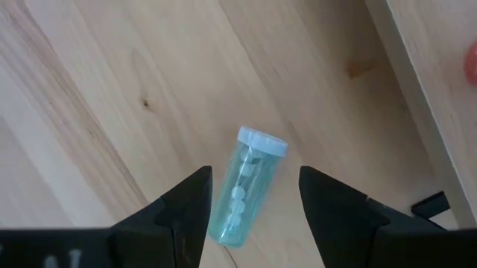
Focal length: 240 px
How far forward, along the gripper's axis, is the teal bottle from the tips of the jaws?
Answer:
1.9 centimeters
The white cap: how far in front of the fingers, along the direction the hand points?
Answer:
2.1 centimeters
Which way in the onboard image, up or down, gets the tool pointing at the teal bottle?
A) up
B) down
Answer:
B)
